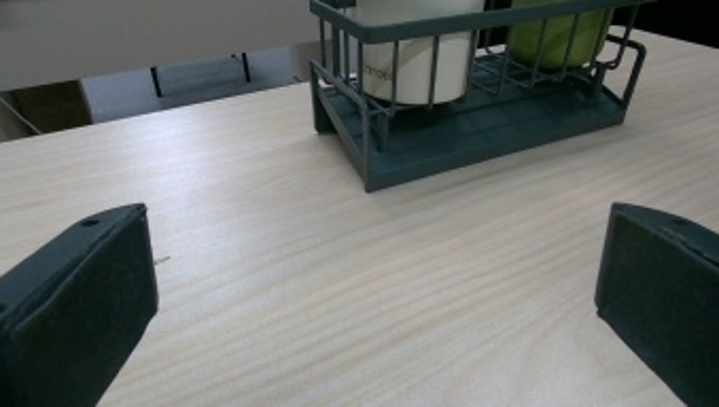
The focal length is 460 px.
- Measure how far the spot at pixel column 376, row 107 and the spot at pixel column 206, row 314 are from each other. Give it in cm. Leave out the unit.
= 16.2
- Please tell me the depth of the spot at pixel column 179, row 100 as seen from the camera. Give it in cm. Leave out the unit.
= 201.2
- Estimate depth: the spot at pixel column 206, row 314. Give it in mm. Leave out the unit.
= 216
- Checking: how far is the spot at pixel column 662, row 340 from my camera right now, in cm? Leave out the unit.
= 8.5
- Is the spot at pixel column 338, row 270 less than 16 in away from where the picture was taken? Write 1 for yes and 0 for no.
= 1
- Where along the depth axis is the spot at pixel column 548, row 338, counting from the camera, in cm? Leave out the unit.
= 20.7
